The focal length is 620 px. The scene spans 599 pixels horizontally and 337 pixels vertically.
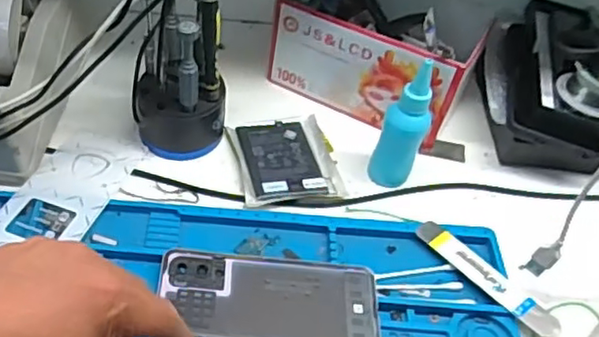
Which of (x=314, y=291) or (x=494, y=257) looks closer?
(x=314, y=291)

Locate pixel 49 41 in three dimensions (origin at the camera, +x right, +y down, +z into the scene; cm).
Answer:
(-21.9, -11.2, 51.2)

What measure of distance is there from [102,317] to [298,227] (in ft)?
0.87

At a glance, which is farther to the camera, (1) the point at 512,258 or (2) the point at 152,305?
(1) the point at 512,258

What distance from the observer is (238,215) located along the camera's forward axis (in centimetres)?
50.5

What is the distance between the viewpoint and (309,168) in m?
0.55

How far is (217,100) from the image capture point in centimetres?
53.3

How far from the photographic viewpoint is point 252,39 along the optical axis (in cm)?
68.4

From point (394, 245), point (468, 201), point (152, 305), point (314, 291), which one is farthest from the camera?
point (468, 201)

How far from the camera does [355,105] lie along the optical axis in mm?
607

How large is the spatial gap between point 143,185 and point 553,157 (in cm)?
34.9

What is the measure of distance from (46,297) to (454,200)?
15.61 inches

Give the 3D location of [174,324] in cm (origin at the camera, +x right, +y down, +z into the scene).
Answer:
(-6.3, 7.8, 30.1)

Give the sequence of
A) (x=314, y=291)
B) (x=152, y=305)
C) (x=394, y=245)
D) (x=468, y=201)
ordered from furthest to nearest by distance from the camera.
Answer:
(x=468, y=201)
(x=394, y=245)
(x=314, y=291)
(x=152, y=305)

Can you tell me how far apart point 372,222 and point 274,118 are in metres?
0.15

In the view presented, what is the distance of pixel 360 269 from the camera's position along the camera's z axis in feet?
1.58

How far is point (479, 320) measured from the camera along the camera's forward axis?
1.571ft

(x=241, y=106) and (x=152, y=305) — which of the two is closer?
(x=152, y=305)

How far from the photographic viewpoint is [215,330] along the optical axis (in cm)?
43.0

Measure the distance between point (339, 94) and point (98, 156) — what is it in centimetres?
23.6

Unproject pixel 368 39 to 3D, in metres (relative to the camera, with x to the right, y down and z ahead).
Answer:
(0.055, -0.112, 0.560)

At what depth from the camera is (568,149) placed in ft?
1.85

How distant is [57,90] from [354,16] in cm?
28.4
